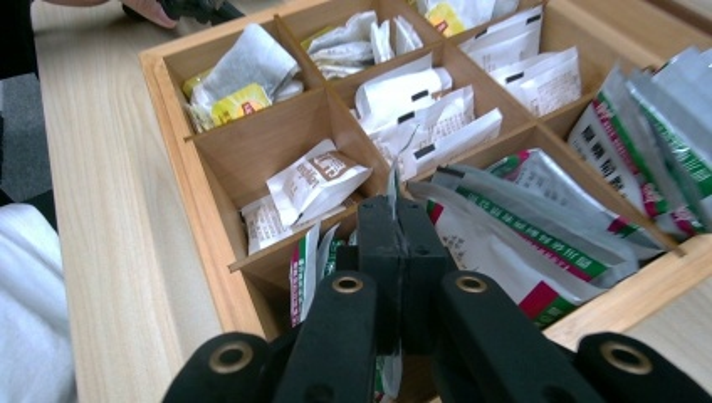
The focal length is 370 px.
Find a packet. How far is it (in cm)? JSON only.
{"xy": [314, 183], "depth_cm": 16.9}
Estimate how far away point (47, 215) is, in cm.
30.4
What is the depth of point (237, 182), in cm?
20.0
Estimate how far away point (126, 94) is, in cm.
29.5
